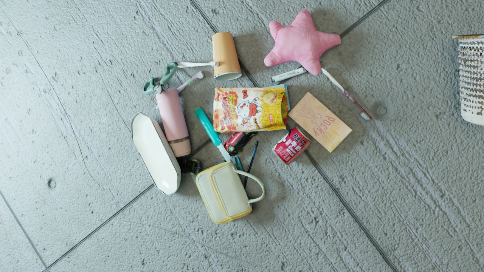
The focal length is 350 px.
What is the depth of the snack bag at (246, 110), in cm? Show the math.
Opposite edges: (213, 109), (288, 109)
True size across the line of sight ~ 20.0 cm
Apparent size = 288 - 213 = 75 px
Distance = focal length * true size / apparent size = 350 * 20.0 / 75 = 93.3 cm
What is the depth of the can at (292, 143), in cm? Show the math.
Opposite edges: (279, 157), (303, 134)
True size across the line of sight ~ 9.3 cm
Apparent size = sqrt((303 - 279)**2 + (157 - 134)**2) = 33 px
Distance = focal length * true size / apparent size = 350 * 9.3 / 33 = 98.6 cm
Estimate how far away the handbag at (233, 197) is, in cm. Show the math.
Opposite edges: (206, 208), (263, 184)
True size across the line of sight ~ 17.8 cm
Apparent size = sqrt((263 - 206)**2 + (208 - 184)**2) = 62 px
Distance = focal length * true size / apparent size = 350 * 17.8 / 62 = 100.5 cm
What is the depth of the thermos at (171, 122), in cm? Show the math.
Opposite edges: (164, 90), (182, 156)
True size across the line of sight ~ 20.5 cm
Apparent size = sqrt((182 - 164)**2 + (156 - 90)**2) = 68 px
Distance = focal length * true size / apparent size = 350 * 20.5 / 68 = 105.5 cm
